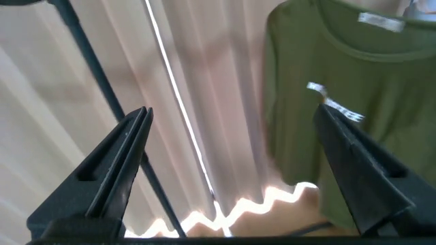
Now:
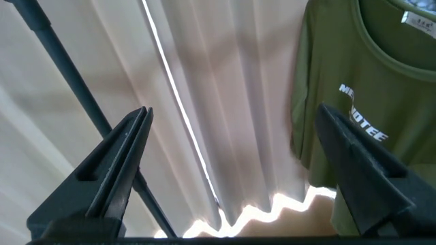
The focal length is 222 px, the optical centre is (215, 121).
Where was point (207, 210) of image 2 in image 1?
[203, 202]
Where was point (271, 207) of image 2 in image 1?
[263, 200]
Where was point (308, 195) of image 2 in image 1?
[297, 187]
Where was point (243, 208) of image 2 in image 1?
[237, 201]
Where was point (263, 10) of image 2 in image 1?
[252, 14]
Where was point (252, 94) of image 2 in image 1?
[243, 89]
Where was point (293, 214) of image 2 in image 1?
[284, 205]
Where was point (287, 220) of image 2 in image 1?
[279, 211]
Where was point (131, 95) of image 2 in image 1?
[135, 88]
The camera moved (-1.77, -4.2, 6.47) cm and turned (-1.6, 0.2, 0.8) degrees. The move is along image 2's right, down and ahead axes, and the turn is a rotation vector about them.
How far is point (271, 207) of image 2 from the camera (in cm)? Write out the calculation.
In image 1: (263, 200)
Lens distortion: small
With the camera's turn undone = (263, 200) rotated by (1.6, -0.2, -0.8) degrees = (263, 192)
Parallax in y = 192 - 207 = -15 px
Pixels from centre = 192 - 121 = 71 px
Depth = (focal length * move down - pixels from centre * move ahead) / parallax = (222 * (-4.2) - 71 * 6.47) / (-15) = (-932.4 - 459.37) / (-15) = -1391.77 / (-15) = 92.8 cm
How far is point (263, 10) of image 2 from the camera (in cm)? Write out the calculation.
In image 1: (252, 14)
Lens distortion: small
With the camera's turn undone = (252, 14) rotated by (1.6, -0.2, -0.8) degrees = (250, 6)
Parallax in x = 250 - 263 = -13 px
Pixels from centre = 250 - 215 = 35 px
Depth = (focal length * move right - pixels from centre * move ahead) / parallax = (222 * (-1.77) - 35 * 6.47) / (-13) = (-392.94 - 226.45) / (-13) = -619.39 / (-13) = 47.6 cm
